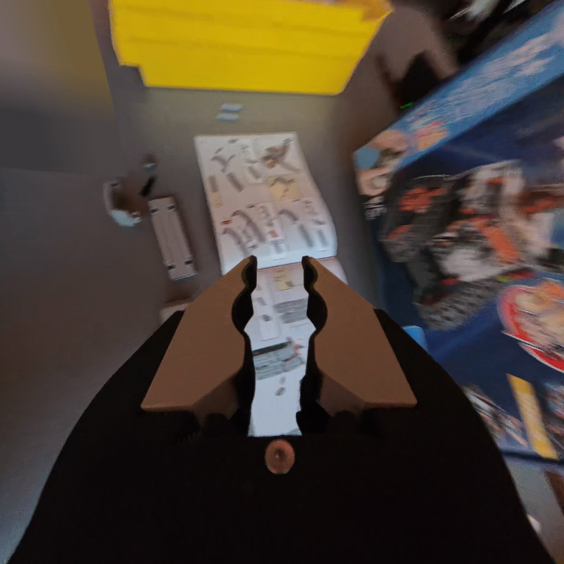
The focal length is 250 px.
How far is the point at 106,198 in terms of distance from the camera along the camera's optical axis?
9.13 inches

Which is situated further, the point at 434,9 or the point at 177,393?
the point at 434,9

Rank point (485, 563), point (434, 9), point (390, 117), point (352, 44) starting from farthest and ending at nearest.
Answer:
point (434, 9) → point (390, 117) → point (352, 44) → point (485, 563)

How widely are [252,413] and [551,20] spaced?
0.39 metres

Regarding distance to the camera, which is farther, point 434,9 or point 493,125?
point 434,9

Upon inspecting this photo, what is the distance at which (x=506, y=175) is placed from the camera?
192mm

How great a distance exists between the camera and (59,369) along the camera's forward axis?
0.20 m

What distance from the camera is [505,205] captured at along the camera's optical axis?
0.624ft

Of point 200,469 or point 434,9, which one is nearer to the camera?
point 200,469

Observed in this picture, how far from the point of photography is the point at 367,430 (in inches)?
2.54

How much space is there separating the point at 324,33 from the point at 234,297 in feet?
1.17

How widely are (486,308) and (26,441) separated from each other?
0.35 metres

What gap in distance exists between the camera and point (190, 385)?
68 mm

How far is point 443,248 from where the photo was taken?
0.713ft

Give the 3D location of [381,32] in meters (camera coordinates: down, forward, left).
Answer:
(-0.449, 0.453, -0.180)

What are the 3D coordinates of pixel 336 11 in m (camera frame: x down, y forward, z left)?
(-0.290, 0.270, -0.059)

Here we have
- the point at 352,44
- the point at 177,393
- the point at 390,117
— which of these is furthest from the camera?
the point at 390,117

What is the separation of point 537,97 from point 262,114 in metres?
0.28

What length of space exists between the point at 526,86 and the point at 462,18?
2.96 meters

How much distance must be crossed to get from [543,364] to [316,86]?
40.2 cm

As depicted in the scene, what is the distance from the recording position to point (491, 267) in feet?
0.63

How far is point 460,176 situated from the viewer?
216 millimetres

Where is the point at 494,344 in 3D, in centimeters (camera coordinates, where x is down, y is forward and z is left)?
(4.6, 18.3, -15.5)
